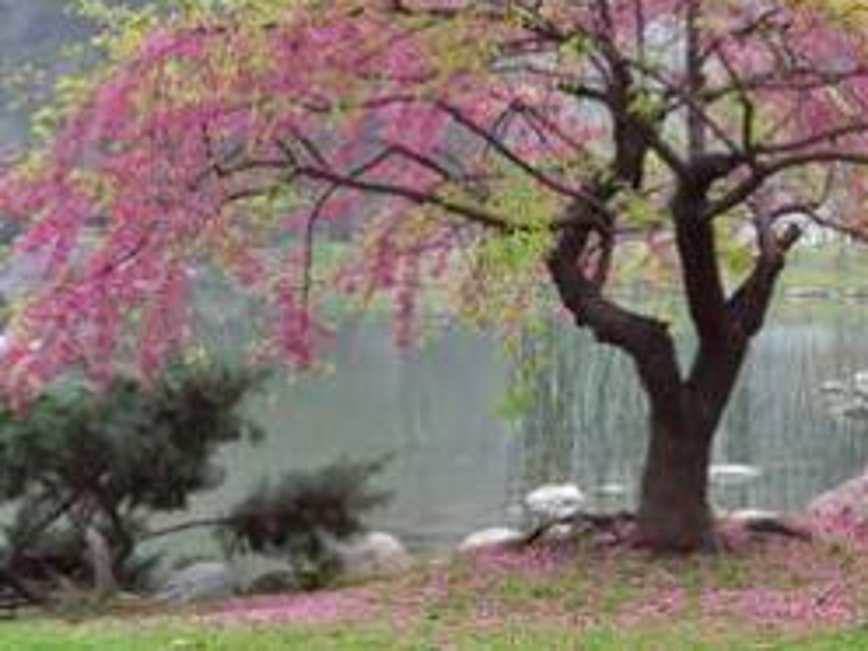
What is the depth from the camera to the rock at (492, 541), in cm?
906.2
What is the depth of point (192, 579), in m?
9.27
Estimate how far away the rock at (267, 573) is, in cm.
951.6
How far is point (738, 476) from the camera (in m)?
13.96
